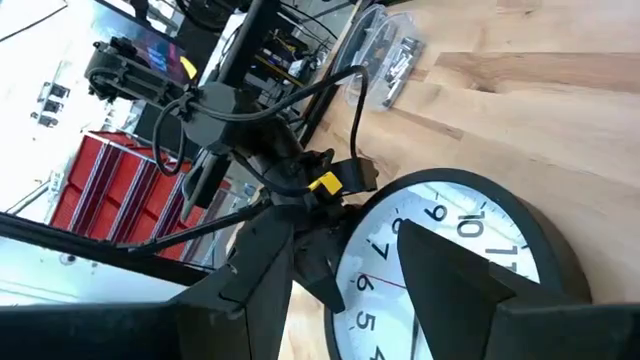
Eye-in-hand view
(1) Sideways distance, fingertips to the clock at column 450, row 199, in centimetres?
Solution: right by 10 cm
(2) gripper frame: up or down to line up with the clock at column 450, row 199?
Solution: down
